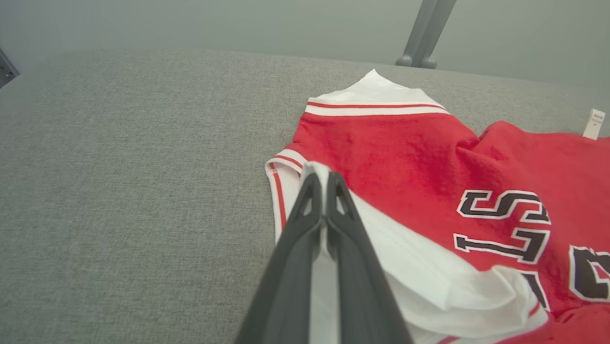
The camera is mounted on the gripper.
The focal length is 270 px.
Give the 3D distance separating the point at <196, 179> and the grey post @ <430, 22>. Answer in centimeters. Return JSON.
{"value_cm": 62.6}

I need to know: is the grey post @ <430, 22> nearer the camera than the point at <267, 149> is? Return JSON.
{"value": false}

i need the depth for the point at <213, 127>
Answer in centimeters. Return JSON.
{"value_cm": 24.1}

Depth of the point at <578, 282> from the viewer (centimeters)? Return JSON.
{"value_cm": 16.2}

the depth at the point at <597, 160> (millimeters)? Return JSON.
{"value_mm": 252}

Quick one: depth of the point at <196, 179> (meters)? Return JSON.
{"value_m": 0.206}

